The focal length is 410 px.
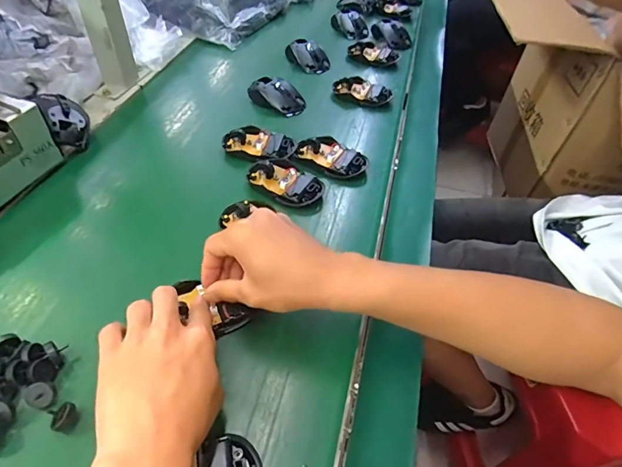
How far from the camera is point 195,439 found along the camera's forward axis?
0.245 metres

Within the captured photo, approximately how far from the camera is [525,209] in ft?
2.430

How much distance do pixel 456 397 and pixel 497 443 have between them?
118 mm

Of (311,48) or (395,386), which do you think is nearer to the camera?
(395,386)

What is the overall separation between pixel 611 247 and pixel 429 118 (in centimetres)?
31.8

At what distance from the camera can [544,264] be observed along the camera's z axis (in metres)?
0.580

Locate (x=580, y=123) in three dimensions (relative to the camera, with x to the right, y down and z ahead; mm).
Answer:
(538, -219, 816)

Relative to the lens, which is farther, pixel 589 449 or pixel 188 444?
pixel 589 449

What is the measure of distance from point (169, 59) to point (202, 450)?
626mm

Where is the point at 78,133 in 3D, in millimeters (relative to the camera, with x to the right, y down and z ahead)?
(-294, -127, 516)

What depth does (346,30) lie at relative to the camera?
2.667 feet

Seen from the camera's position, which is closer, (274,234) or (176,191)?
(274,234)

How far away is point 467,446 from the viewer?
2.820ft

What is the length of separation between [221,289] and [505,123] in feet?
3.448

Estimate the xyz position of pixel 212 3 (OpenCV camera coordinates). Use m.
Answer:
(-0.185, -0.432, 0.767)

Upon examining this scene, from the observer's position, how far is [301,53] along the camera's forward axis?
0.712m

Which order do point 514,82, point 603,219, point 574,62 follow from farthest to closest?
point 514,82 → point 574,62 → point 603,219

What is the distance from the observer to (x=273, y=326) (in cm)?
38.8

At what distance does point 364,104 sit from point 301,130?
115mm

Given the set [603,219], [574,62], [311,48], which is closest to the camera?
[603,219]

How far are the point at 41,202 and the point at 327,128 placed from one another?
1.255 feet

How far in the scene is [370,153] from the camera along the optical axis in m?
0.567

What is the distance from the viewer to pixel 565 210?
27.10 inches
